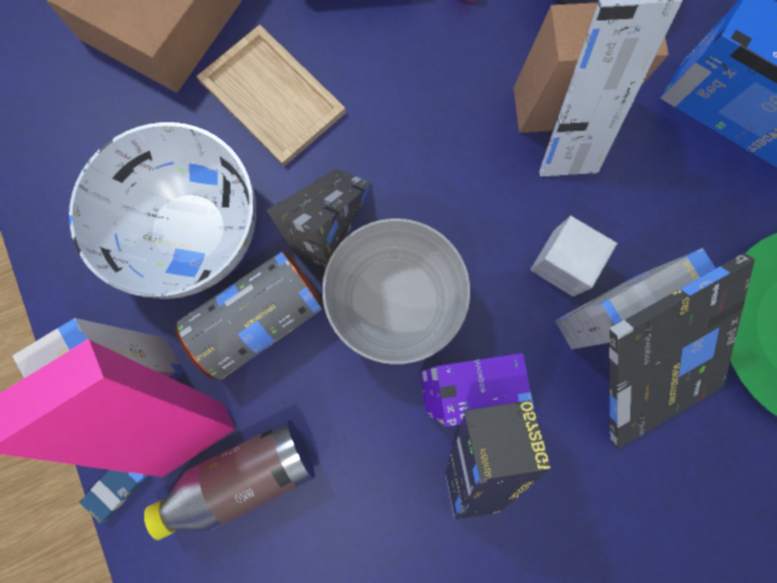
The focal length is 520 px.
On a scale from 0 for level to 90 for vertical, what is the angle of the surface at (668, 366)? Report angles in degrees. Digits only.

50

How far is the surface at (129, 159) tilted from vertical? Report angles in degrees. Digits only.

21

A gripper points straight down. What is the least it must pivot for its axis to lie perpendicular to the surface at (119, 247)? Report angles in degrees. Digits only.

46

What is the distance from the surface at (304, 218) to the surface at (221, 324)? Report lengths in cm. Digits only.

12

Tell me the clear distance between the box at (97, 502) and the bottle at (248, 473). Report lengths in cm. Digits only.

3

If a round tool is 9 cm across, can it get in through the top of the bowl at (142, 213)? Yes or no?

Yes.

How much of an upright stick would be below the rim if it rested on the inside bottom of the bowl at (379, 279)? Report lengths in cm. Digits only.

6

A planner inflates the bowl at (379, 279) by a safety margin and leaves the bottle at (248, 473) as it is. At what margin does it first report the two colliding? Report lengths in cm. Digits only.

9

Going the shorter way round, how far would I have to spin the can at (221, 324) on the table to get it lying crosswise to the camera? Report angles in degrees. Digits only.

36

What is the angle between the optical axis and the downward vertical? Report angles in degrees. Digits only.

10

